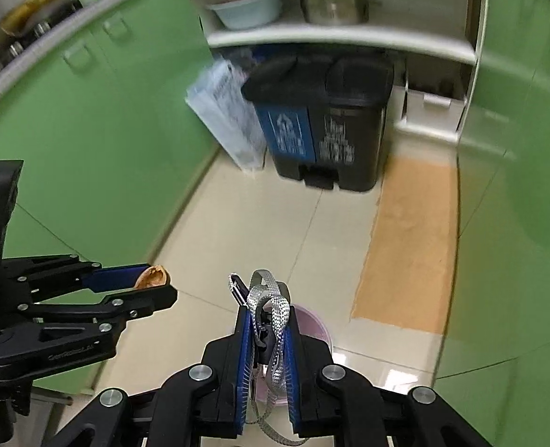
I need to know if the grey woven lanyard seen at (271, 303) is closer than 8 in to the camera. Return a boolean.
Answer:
True
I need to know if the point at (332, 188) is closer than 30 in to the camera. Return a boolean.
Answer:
False
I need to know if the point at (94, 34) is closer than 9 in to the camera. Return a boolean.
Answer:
False
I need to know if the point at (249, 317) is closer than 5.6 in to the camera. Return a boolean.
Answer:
True
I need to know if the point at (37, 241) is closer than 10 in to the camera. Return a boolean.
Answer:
False
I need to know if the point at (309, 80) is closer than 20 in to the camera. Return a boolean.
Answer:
False
